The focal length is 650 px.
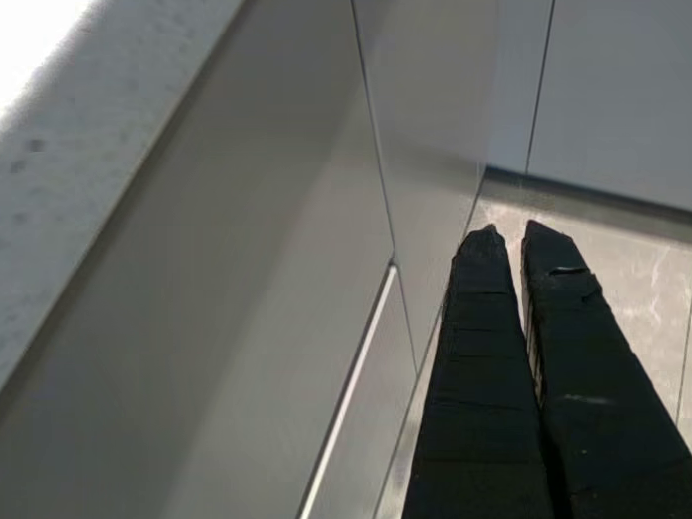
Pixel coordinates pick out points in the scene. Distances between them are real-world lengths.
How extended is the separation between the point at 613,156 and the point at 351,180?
0.622 m

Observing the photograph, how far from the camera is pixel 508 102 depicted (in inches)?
33.87

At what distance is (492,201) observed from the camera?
1051 mm

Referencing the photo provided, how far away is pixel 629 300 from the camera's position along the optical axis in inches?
37.39

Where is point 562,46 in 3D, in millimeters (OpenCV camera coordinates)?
(253, -254, 748)

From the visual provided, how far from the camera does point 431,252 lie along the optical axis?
71.2 centimetres

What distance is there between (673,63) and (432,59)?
383 mm

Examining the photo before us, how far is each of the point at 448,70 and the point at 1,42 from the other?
0.459 m

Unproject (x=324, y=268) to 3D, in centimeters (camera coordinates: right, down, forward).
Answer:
(-1.2, 0.5, 37.9)

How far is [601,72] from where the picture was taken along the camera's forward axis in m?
0.758

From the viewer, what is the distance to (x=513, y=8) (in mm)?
727

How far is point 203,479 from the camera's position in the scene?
0.952 ft

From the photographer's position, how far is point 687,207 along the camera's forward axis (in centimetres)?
90.4

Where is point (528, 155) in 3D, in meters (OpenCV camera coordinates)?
(0.267, -0.155, 0.942)

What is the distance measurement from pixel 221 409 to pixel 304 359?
0.099 m

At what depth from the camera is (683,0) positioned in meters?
0.639
